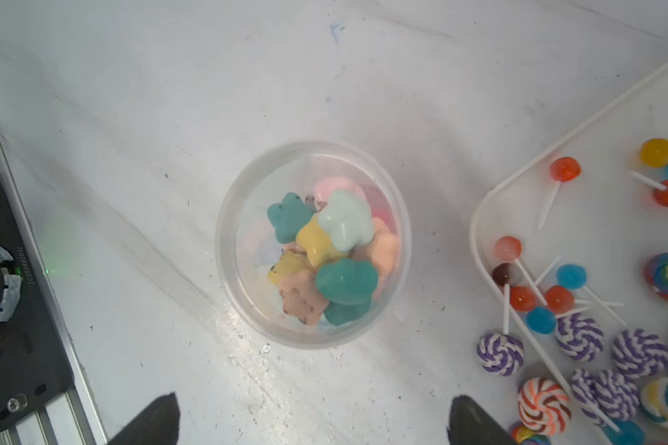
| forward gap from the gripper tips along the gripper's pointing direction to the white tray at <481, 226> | 12.0 centimetres |
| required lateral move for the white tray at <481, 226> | right |
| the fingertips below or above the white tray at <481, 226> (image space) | below |
